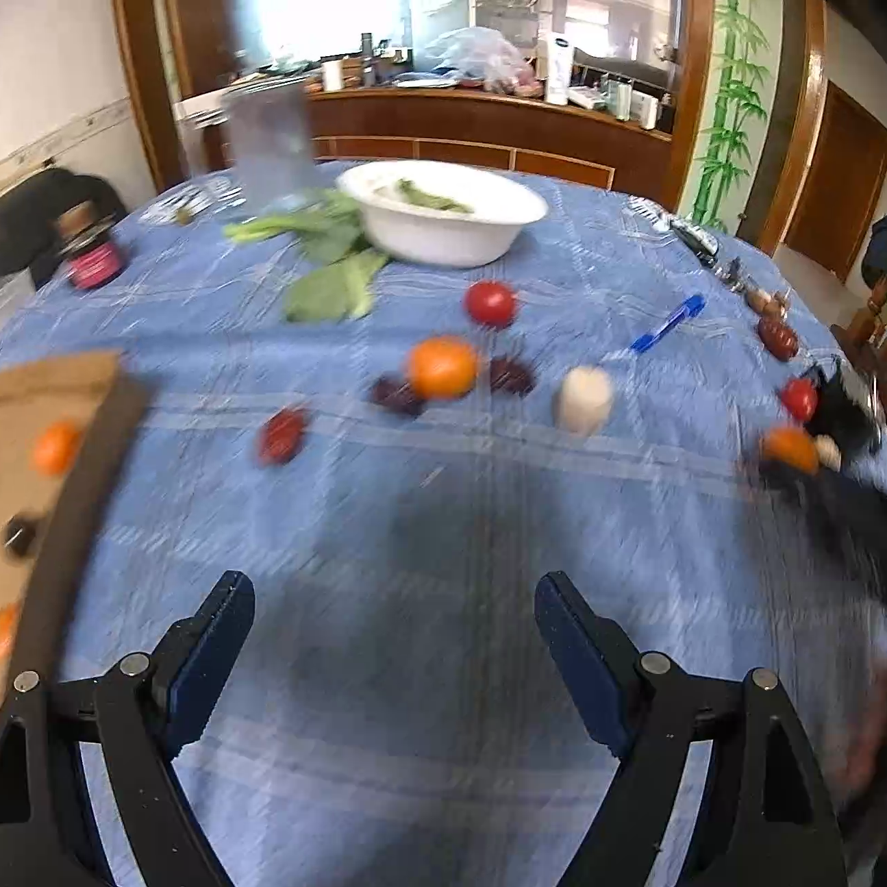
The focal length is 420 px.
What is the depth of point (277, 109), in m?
0.251
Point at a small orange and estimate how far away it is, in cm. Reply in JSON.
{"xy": [440, 369], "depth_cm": 19.6}
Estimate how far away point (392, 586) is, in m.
0.159
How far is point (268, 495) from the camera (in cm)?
18.3
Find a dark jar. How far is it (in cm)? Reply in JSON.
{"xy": [90, 255], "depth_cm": 29.6}
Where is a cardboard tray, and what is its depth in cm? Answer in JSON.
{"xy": [83, 397], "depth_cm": 21.7}
